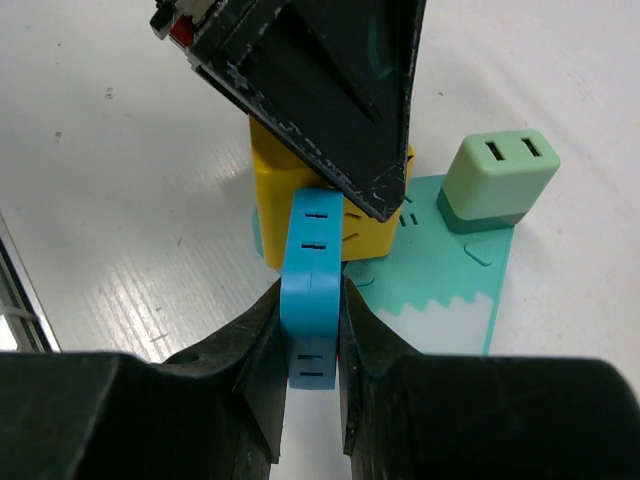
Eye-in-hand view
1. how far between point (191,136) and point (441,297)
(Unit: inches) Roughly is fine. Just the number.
7
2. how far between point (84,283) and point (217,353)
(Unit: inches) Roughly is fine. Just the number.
7
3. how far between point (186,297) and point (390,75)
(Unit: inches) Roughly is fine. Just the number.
6
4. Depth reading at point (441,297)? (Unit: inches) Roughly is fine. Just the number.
8
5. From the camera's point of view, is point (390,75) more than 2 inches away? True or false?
True.
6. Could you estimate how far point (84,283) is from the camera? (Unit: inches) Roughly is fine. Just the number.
8
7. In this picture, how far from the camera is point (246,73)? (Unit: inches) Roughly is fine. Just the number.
4
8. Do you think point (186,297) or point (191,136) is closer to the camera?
point (186,297)
